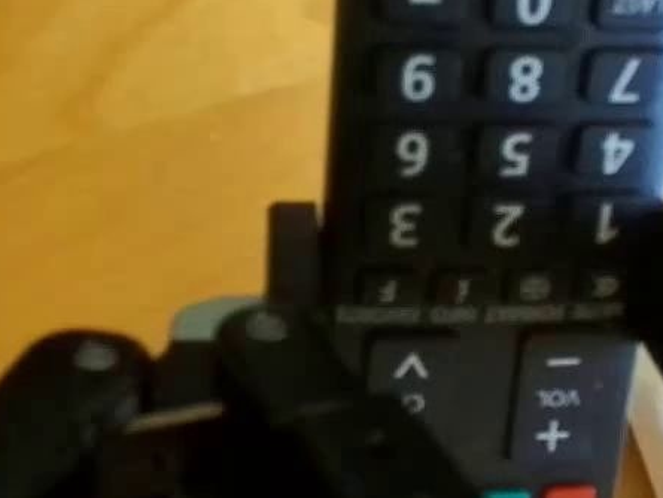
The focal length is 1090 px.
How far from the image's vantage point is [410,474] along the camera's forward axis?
0.094m

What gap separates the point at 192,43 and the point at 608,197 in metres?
0.147

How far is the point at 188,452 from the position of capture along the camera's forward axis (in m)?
0.118

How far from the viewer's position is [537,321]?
16.3 cm

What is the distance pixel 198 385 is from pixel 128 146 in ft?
0.539

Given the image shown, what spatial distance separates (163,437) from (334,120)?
53mm

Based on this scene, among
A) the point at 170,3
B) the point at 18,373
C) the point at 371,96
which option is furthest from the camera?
the point at 170,3

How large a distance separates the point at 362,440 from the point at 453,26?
6.7 centimetres

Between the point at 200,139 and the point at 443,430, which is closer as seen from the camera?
the point at 443,430

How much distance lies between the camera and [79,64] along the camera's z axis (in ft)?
0.883

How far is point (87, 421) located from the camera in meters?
0.106

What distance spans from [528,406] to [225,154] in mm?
139

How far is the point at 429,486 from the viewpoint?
3.66 inches

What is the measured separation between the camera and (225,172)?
0.936 feet

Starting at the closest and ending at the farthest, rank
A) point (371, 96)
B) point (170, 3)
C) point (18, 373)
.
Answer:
point (18, 373)
point (371, 96)
point (170, 3)

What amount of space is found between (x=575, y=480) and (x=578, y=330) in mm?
25

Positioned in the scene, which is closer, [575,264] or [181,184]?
[575,264]

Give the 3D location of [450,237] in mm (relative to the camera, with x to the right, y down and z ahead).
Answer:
(17, -2, 156)

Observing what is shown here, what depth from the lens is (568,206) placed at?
0.156m

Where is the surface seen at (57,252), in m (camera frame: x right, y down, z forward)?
(-0.070, 0.001, 0.278)

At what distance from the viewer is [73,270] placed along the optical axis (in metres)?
0.281

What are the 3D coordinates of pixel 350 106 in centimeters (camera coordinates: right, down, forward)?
(0.3, -1.9, 14.8)

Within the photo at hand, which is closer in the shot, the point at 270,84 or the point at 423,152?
the point at 423,152
